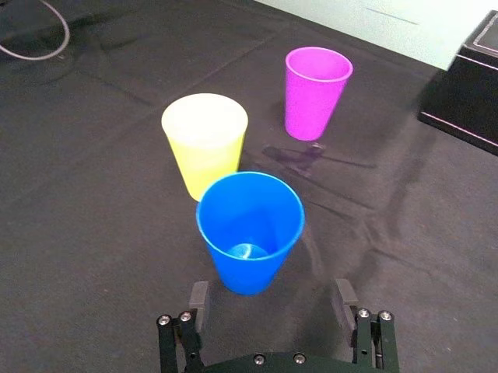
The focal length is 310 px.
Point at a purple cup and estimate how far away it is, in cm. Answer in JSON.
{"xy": [315, 91], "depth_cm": 28.6}
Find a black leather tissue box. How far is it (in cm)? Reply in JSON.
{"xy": [467, 93], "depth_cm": 32.8}
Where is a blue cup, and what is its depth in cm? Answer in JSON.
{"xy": [250, 230], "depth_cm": 24.5}
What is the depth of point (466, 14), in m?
0.605
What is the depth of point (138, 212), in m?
0.275
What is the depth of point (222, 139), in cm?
27.0
